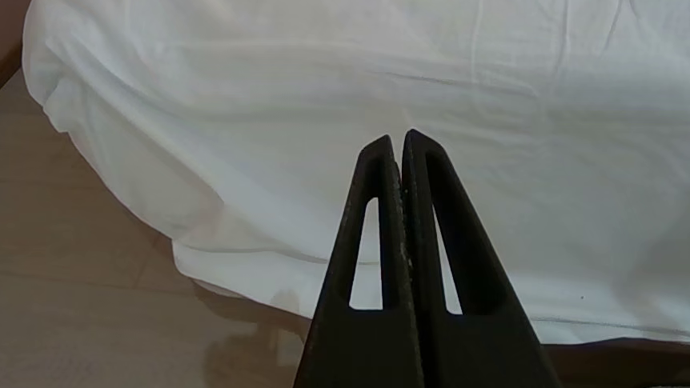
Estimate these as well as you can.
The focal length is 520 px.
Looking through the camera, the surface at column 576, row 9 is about 32.6 cm away.
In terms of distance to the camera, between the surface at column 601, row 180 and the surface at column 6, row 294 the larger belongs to the surface at column 6, row 294.
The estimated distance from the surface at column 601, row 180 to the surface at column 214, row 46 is 28.7 cm.
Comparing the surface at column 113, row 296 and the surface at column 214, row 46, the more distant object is the surface at column 113, row 296.
